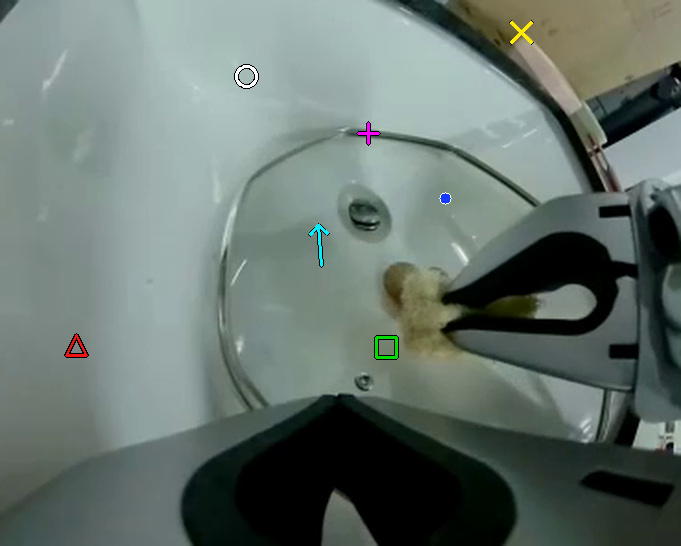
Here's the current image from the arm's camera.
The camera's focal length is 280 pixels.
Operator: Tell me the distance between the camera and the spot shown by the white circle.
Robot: around 6.7 inches
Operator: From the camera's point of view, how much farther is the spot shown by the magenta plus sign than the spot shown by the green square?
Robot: around 2.3 inches
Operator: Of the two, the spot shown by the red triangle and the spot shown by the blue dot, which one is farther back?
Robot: the spot shown by the blue dot
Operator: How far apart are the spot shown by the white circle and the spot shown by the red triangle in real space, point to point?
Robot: around 7.7 inches
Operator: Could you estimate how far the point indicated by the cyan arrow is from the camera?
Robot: around 8.7 inches
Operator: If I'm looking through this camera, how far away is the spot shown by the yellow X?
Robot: around 9.6 inches
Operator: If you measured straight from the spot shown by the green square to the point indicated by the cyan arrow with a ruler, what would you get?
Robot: around 4.2 inches
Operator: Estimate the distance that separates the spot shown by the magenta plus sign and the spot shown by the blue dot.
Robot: around 4.8 inches
